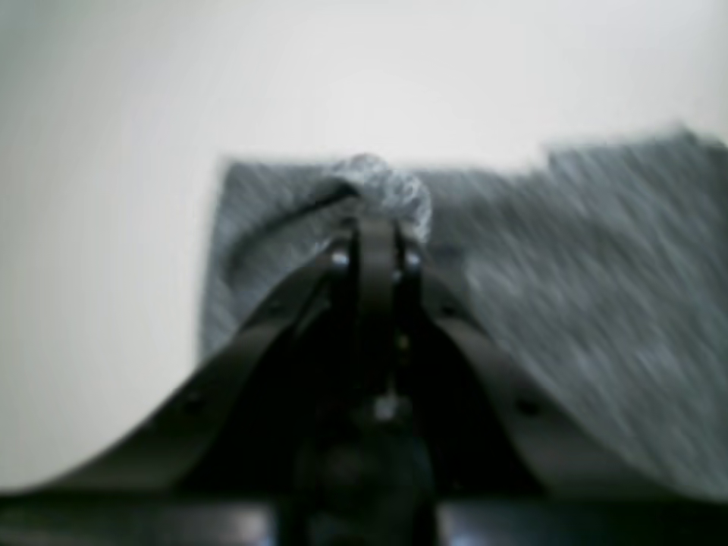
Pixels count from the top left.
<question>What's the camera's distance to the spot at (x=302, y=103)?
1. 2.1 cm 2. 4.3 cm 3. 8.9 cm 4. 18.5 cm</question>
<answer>4</answer>
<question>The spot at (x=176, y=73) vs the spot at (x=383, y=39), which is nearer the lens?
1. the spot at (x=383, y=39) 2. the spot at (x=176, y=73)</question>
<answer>1</answer>
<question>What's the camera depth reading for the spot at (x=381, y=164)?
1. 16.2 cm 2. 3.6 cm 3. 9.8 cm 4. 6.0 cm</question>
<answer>1</answer>
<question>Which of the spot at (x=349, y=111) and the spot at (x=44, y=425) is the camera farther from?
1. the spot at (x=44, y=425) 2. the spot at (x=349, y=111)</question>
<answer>1</answer>
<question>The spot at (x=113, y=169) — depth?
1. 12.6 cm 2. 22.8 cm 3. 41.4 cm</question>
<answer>2</answer>
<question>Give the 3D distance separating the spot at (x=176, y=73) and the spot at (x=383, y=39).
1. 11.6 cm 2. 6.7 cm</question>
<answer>1</answer>
